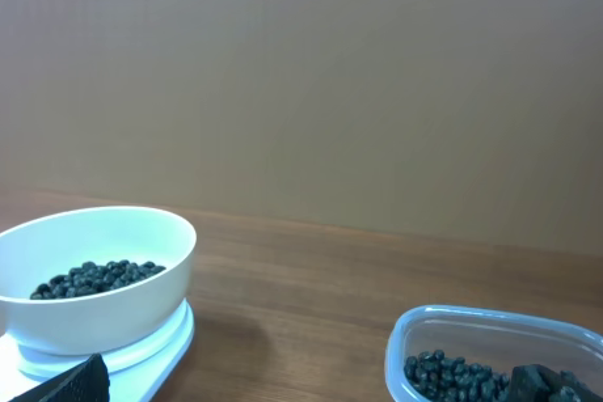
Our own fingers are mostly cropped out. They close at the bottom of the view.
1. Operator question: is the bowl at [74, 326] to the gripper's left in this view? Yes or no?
Yes
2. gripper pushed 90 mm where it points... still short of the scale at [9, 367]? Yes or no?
Yes
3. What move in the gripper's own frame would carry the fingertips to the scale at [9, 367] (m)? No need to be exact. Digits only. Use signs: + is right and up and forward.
-0.24, -0.16, 0.18
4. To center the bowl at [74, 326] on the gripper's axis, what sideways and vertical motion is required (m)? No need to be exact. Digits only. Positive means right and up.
-0.16, -0.11
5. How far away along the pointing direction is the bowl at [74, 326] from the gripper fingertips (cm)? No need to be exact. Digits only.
16
